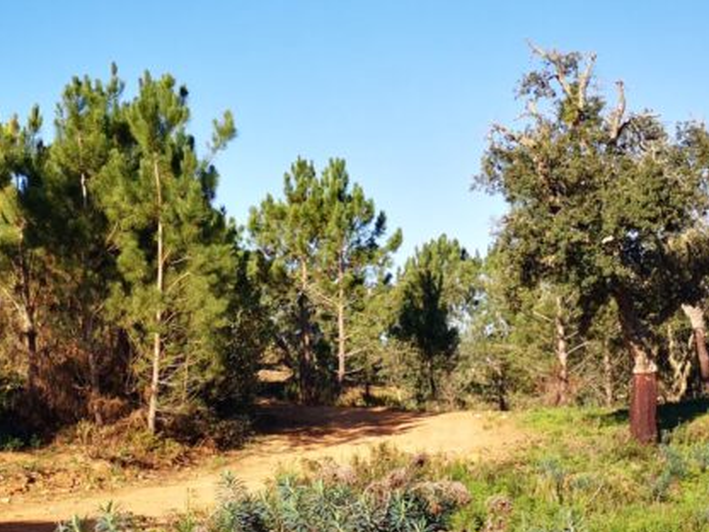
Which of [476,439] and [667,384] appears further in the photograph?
[667,384]

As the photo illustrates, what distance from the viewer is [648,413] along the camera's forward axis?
51.2 feet

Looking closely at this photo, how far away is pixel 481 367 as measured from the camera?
117ft

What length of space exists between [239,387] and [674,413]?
9.06 m

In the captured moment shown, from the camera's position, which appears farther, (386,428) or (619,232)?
(386,428)

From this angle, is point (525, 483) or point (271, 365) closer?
point (525, 483)

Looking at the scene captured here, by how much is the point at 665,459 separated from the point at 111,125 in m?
10.5

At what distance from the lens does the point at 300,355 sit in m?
30.6

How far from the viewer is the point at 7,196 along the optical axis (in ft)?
46.4

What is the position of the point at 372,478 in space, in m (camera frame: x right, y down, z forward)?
(0.17, 2.16, 9.08)

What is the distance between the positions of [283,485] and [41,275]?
10344 millimetres

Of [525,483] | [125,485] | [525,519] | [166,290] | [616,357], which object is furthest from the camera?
[616,357]

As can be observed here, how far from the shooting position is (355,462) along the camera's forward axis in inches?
419

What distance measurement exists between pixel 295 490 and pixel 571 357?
2956 cm

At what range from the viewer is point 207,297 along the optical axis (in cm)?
1491

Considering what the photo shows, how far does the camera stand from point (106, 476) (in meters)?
12.5

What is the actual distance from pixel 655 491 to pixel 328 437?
9.85 metres

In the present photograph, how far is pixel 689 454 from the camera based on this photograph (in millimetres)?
11887

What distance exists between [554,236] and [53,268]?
27.4ft

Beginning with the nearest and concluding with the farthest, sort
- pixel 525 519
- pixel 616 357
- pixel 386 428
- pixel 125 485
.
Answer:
pixel 525 519 < pixel 125 485 < pixel 386 428 < pixel 616 357

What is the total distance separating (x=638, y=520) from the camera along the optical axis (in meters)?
7.88

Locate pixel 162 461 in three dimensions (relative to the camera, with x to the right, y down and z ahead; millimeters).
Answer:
(-3111, 3158, 14172)

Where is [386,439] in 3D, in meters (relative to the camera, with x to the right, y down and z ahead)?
(0.62, 3.57, 18.47)
